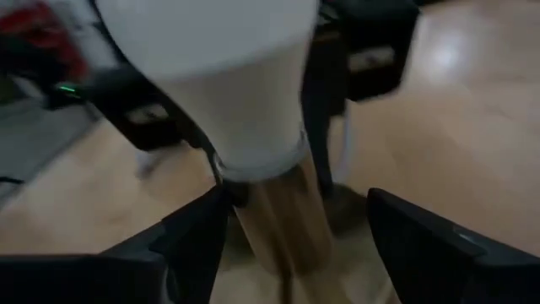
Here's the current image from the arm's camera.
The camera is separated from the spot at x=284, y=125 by 4 inches.
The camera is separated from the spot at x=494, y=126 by 8 inches.
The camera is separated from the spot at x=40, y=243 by 9 inches.
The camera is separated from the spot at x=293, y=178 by 4 inches.
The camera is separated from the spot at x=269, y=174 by 4 inches.
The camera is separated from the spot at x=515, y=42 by 12 inches.
